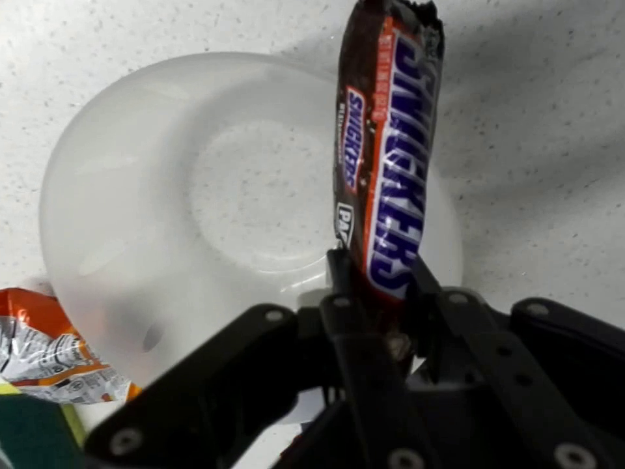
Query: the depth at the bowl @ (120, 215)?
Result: 27.8 cm
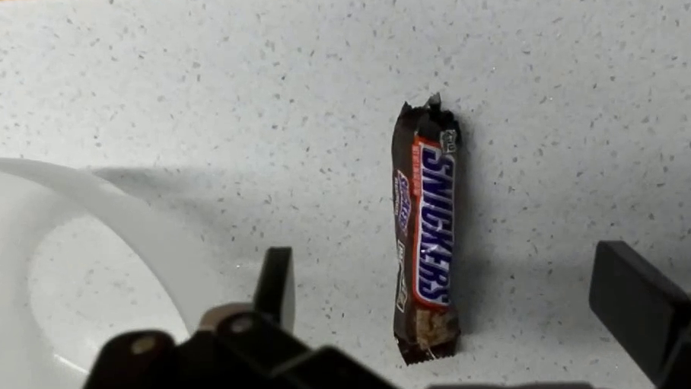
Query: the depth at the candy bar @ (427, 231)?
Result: 25.8 cm
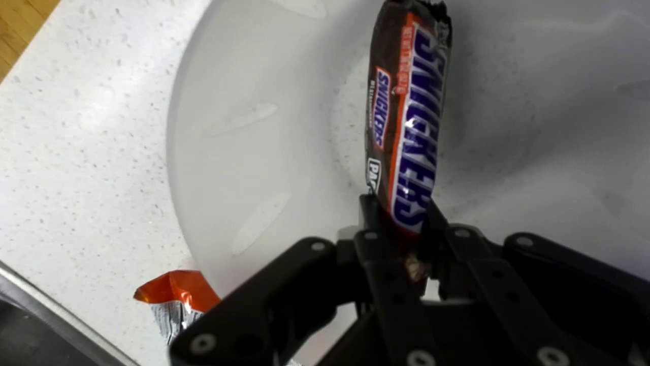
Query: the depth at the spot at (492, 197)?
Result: 21.2 cm
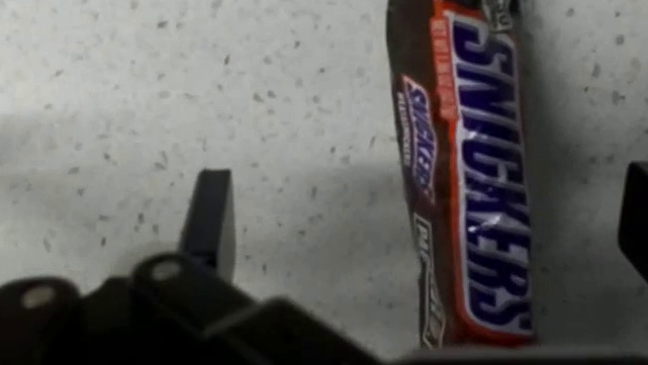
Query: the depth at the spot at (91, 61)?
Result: 20.1 cm
